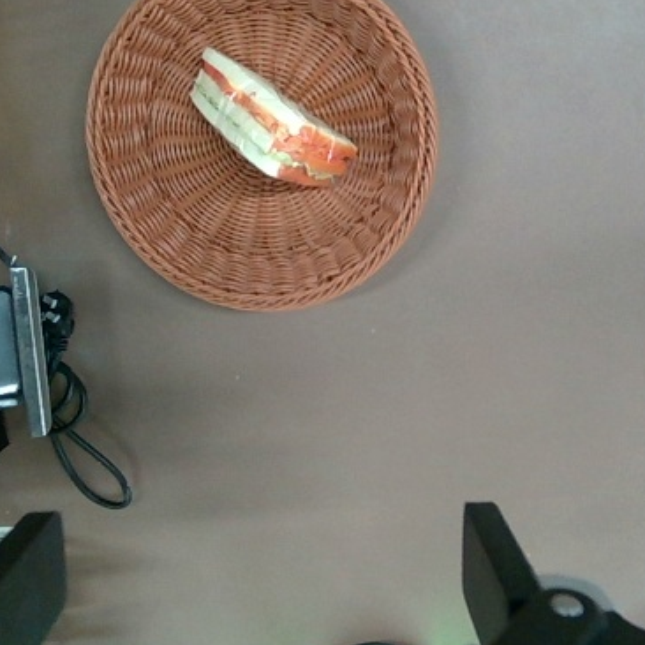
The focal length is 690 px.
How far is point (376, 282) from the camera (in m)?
0.652
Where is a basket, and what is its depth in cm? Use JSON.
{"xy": [245, 240], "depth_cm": 62.9}
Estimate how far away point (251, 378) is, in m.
0.675
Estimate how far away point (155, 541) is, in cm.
71.8
